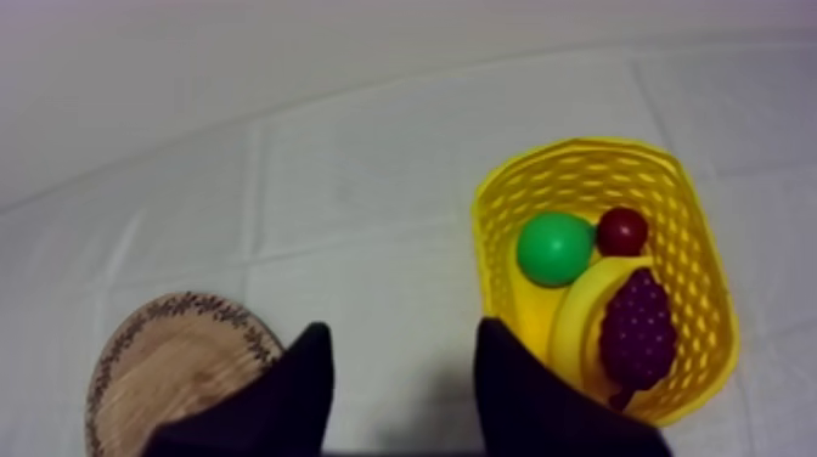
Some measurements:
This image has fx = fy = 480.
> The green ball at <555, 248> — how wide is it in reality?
About 6.0 centimeters across.
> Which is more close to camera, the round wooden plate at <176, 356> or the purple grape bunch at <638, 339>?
The purple grape bunch is nearer the lens.
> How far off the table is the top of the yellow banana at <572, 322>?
Its top is 3.8 centimeters up.
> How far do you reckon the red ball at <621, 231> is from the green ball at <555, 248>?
approx 6.5 centimeters
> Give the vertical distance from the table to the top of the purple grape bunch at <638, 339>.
Its top is 6.1 centimeters up.
